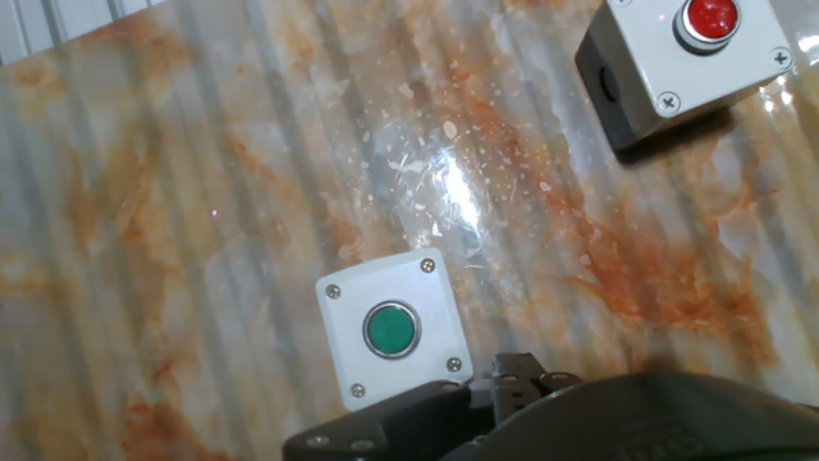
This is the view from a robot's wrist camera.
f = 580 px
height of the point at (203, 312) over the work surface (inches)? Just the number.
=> 0.0
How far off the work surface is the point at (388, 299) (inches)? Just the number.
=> 2.9
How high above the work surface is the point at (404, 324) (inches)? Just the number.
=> 3.1
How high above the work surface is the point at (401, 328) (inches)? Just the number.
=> 3.1
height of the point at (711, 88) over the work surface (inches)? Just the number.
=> 3.3
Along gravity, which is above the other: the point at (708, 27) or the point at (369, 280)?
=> point at (708, 27)
